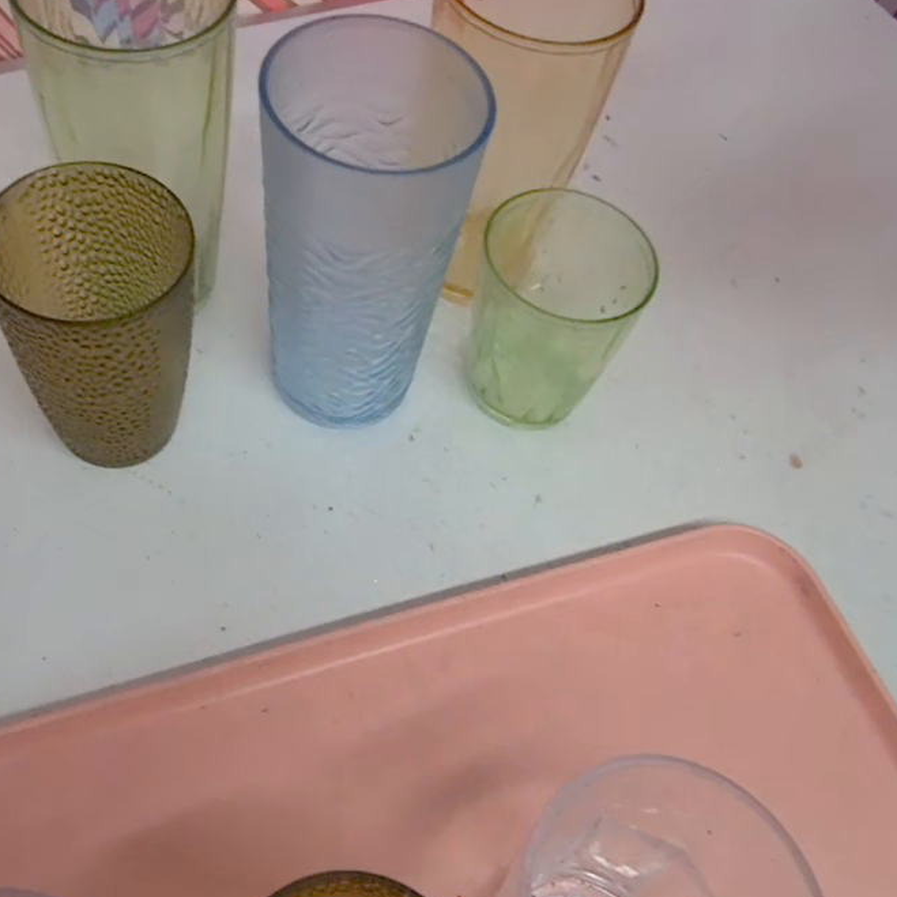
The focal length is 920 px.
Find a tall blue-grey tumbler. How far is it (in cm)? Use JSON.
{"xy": [376, 101], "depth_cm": 36.1}
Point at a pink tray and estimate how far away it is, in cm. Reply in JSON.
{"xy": [158, 799], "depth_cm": 32.9}
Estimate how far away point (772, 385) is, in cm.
46.1
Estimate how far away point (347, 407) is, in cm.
40.6
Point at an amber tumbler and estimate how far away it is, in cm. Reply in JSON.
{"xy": [85, 248], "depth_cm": 37.4}
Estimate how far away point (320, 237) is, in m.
0.325
